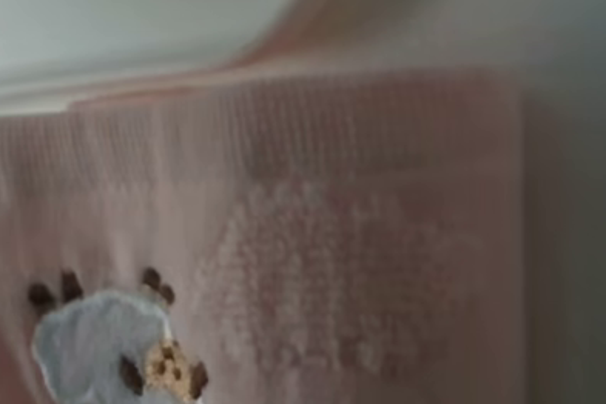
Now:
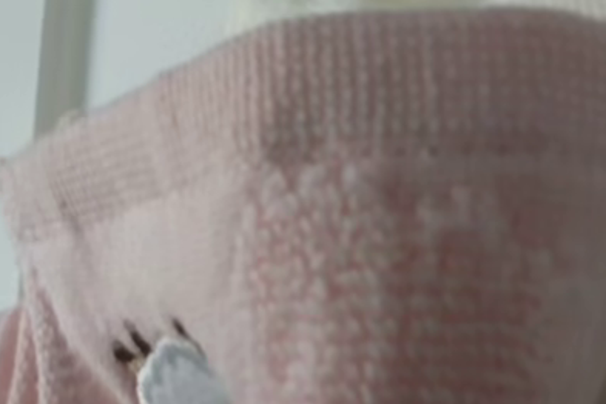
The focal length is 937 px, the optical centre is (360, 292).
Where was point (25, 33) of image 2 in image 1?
out of view
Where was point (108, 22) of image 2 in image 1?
out of view
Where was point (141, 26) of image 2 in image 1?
out of view
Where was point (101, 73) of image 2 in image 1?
out of view
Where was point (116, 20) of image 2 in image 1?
out of view
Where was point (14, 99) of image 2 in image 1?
out of view
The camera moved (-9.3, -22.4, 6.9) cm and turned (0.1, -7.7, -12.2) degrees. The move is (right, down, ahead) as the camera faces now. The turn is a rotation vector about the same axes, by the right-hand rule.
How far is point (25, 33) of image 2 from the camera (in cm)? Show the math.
Match in image 1: out of view, so can't triangulate
Depth by eye ≈ 32.0 cm
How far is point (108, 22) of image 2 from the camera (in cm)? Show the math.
Match in image 1: out of view, so can't triangulate
Depth by eye ≈ 28.5 cm
